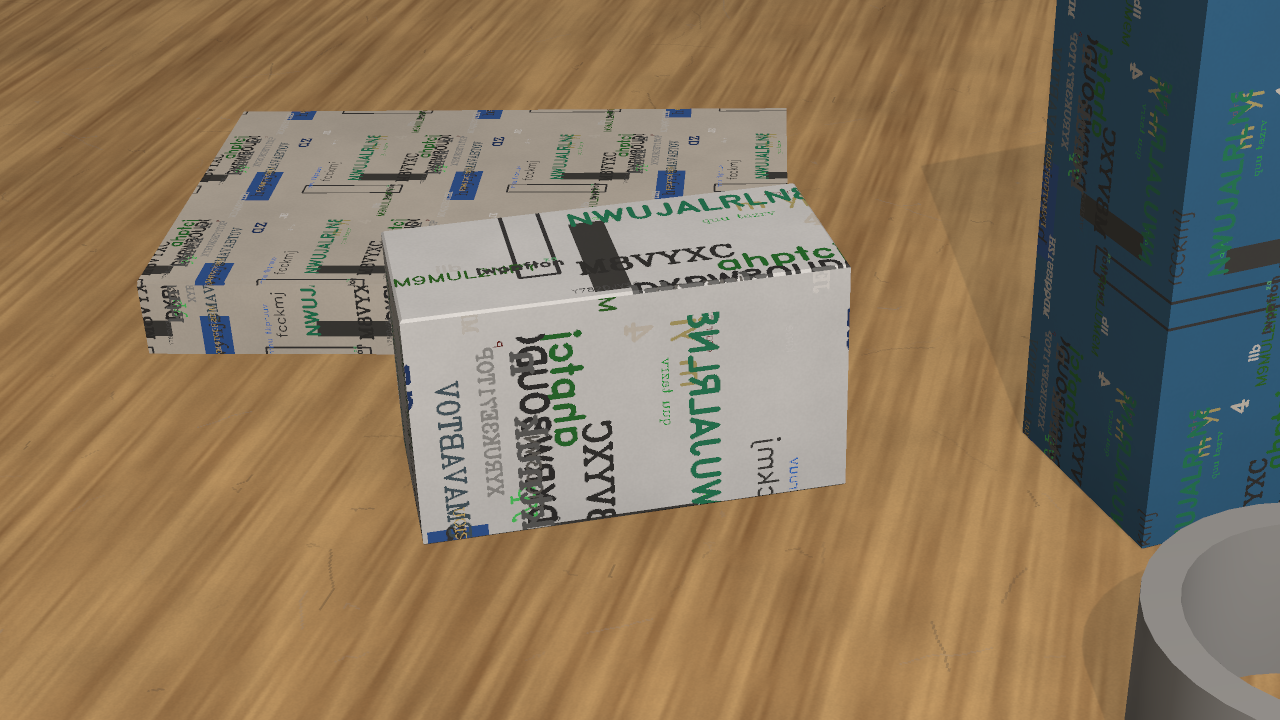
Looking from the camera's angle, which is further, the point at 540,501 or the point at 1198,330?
the point at 540,501

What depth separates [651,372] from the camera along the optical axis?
21.71 inches

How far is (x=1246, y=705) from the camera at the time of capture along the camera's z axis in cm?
41.9

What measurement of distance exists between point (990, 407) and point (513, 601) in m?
0.180

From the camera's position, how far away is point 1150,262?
1.694ft

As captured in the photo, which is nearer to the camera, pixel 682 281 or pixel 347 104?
pixel 682 281

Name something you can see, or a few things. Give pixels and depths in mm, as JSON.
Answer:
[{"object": "box", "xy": [618, 359], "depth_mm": 547}]

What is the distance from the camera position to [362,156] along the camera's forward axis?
2.450 feet

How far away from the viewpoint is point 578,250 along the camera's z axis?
561 millimetres

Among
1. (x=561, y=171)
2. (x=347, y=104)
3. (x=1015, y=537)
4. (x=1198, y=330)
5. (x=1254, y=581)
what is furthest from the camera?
(x=347, y=104)

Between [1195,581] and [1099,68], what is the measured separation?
0.145 metres

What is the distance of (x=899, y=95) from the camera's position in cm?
85.8

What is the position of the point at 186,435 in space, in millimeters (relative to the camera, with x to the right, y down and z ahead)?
(-149, 25, 623)

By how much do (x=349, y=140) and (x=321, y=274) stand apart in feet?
0.386

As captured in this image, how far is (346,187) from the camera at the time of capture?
28.42 inches

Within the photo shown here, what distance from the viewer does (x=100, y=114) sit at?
86.9 centimetres

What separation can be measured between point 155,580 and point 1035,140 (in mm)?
431

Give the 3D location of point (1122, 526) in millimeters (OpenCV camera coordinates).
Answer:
(142, 49, 559)
